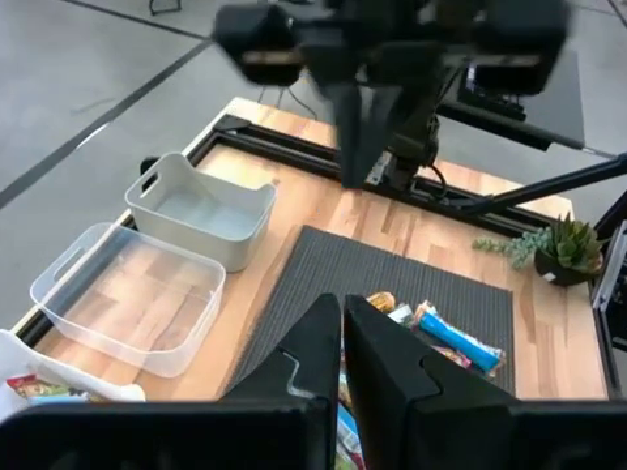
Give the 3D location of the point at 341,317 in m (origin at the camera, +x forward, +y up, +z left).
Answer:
(0.093, -0.018, -0.006)

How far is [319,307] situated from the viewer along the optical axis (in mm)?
98

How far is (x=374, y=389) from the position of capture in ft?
0.247

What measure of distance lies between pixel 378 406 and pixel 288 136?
82.7 centimetres

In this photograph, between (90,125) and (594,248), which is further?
(90,125)

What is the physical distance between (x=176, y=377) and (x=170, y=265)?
6.93 inches

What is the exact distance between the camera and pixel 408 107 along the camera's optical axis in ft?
0.803

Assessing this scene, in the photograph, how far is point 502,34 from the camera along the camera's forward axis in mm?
204

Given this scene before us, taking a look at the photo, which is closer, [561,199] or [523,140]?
[561,199]

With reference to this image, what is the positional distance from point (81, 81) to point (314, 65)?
2.665 m

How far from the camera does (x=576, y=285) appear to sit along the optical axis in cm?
71.8

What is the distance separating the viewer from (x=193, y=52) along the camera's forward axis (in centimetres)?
281.9

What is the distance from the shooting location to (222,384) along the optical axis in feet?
1.673

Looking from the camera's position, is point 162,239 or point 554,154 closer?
point 162,239

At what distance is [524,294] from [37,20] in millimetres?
3440

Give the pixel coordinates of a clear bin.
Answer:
[131, 294]

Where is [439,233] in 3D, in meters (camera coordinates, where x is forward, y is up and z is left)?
(0.755, 0.003, -0.223)

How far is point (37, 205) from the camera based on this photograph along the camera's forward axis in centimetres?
174.4
